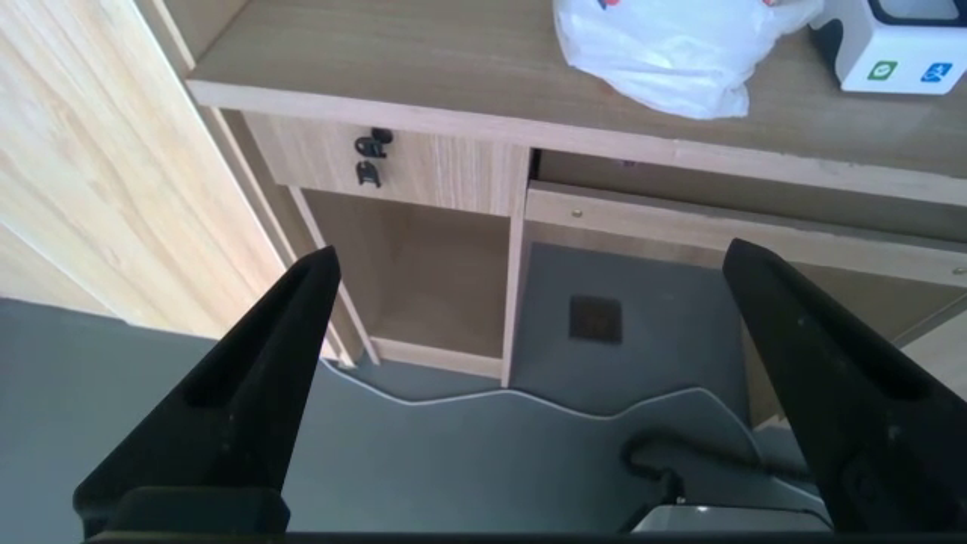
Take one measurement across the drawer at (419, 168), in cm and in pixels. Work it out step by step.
Actual span ≈ 26.6 cm
Opposite edges: (260, 148), (524, 182)
Span in the image = √((524 − 260)² + (182 − 148)²) = 266 px
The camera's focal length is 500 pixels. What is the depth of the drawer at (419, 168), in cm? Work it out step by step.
Distance = focal length × actual span ÷ span in the image = 500 × 26.6 ÷ 266 = 50.0 cm
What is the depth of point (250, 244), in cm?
64.6
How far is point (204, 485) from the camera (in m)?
0.071
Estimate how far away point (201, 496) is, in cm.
6.6
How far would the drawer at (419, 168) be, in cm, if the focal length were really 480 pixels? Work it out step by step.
Distance = focal length × actual span ÷ span in the image = 480 × 26.6 ÷ 266 = 48.0 cm
